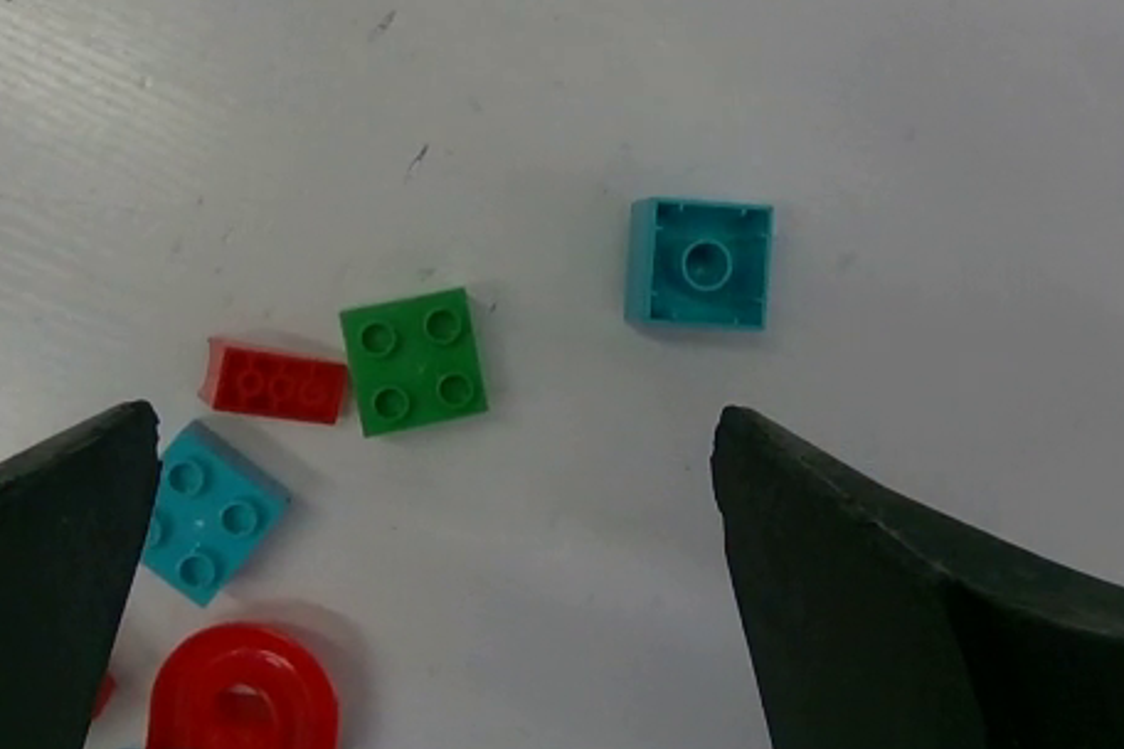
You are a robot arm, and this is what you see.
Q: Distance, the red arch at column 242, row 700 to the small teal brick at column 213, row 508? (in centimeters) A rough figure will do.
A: Best guess: 5 cm.
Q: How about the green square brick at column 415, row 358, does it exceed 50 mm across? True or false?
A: false
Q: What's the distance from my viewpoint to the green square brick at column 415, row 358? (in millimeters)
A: It's 238 mm away.
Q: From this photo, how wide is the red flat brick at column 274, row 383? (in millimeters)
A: 17 mm or so.
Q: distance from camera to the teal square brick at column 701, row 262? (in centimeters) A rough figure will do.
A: 24 cm, roughly.
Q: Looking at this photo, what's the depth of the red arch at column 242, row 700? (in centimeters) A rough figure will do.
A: About 25 cm.
